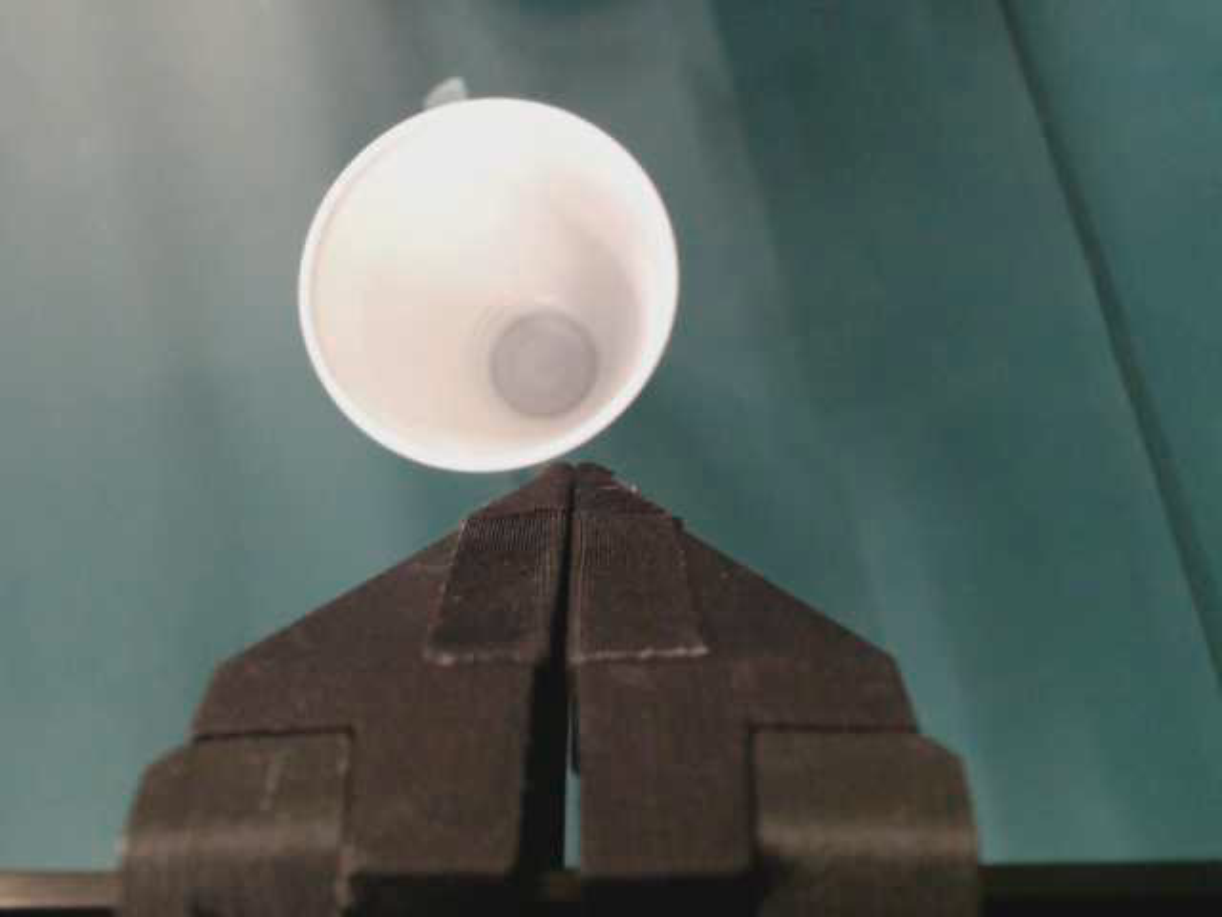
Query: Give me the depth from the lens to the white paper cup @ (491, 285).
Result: 31.5 centimeters
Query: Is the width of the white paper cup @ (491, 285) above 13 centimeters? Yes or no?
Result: no
